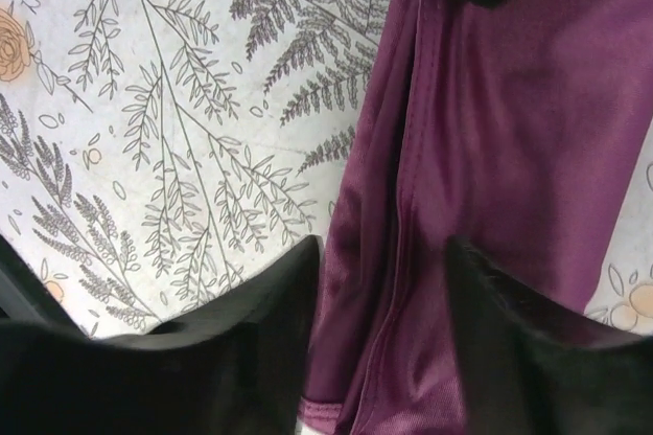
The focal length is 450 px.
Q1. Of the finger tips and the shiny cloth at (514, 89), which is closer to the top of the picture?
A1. the shiny cloth at (514, 89)

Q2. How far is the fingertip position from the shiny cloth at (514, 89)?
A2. roughly 6 centimetres

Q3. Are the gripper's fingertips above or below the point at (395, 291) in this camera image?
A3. above

